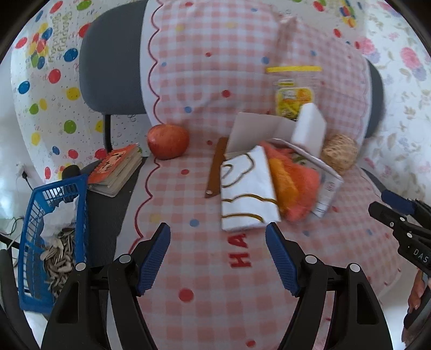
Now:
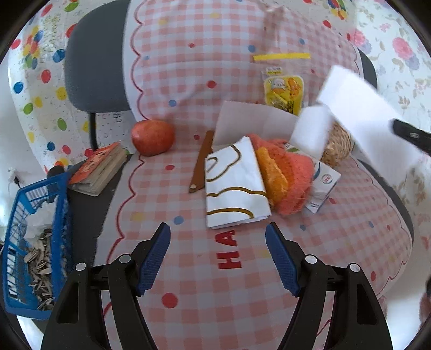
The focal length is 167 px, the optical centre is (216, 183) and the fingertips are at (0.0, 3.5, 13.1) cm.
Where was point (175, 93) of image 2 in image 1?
[191, 101]
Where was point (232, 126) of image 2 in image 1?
[245, 135]
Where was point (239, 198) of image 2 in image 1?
[252, 204]
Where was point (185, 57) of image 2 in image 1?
[201, 66]
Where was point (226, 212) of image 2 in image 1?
[239, 216]
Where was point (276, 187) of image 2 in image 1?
[286, 196]
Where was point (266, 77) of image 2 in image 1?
[278, 88]
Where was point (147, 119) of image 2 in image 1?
[162, 123]
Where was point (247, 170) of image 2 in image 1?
[260, 179]
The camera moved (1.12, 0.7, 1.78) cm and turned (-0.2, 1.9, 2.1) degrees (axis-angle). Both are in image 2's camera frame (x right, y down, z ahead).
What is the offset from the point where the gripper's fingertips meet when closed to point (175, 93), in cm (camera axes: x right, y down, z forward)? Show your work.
Match in image 1: (191, 101)
Lens distortion: too large to triangulate
Depth by eye ≈ 25.3 cm
Right of the camera ≈ -7.2 cm
Down from the camera ≈ -15.6 cm
Offset = (right, down, depth) − fingertips = (-7.2, -15.6, 25.3) − (0.0, 3.5, 13.1) = (-7.2, -19.1, 12.2) cm
Would closing now pinch that exact spot? no
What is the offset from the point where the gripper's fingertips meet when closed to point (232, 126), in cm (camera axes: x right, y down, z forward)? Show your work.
Match in image 1: (245, 135)
Lens distortion: small
Corrected for the turn = (245, 135) rotated by (0.2, -1.9, -2.1) degrees = (238, 134)
Parallax in y = 134 − 126 = 8 px, too small to triangulate
Depth by eye ≈ 25.1 cm
Right of the camera ≈ 2.5 cm
Down from the camera ≈ -9.0 cm
Offset = (right, down, depth) − fingertips = (2.5, -9.0, 25.1) − (0.0, 3.5, 13.1) = (2.5, -12.5, 12.0) cm
Would closing now pinch that exact spot? no
